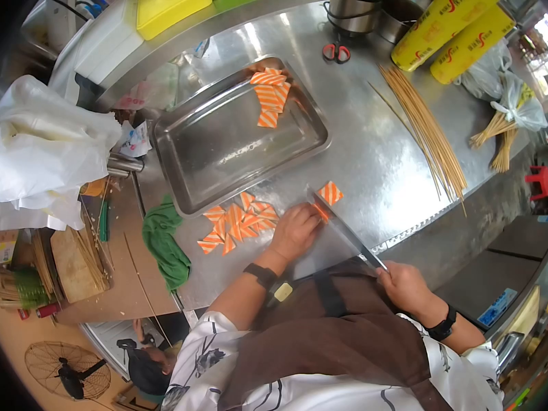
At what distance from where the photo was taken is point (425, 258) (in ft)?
3.885

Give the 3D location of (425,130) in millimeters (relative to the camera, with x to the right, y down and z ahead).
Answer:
(394, -194, 421)

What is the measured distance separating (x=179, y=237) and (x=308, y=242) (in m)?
0.325

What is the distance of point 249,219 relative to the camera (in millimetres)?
465

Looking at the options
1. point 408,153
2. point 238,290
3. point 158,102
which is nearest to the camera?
point 238,290

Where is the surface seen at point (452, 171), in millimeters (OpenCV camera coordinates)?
(480, -89, 411)

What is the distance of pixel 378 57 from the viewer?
58.5 centimetres

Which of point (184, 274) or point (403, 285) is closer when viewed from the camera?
point (403, 285)

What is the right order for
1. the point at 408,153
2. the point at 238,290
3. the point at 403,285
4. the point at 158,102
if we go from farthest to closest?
the point at 158,102
the point at 408,153
the point at 238,290
the point at 403,285

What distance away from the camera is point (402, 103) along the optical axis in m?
0.427

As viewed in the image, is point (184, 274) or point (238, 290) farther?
point (184, 274)

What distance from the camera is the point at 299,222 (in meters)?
0.410

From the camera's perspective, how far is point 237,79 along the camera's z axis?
0.478m

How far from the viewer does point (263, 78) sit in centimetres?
44.2

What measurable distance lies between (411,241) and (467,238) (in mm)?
591

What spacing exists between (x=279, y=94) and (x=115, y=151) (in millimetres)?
456

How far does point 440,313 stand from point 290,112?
0.524 metres

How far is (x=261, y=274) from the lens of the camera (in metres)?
0.386

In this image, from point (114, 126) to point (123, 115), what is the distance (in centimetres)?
24.5

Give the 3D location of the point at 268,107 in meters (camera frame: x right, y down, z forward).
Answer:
(-0.014, -0.224, 0.446)

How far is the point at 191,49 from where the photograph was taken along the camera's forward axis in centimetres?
47.7

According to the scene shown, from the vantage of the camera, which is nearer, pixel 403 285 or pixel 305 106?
pixel 403 285

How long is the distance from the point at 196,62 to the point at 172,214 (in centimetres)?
46.9
